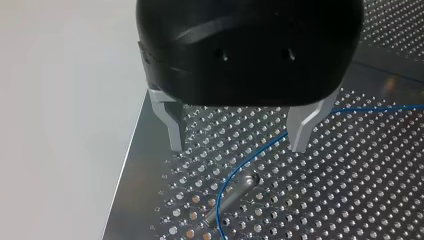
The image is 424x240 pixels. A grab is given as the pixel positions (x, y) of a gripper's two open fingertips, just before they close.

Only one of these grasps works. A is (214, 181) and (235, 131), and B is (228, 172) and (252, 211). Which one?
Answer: B

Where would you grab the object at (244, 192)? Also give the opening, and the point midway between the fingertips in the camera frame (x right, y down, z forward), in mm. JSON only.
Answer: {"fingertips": [[226, 175], [245, 212]], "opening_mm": 34, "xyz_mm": [17, 53, 250]}

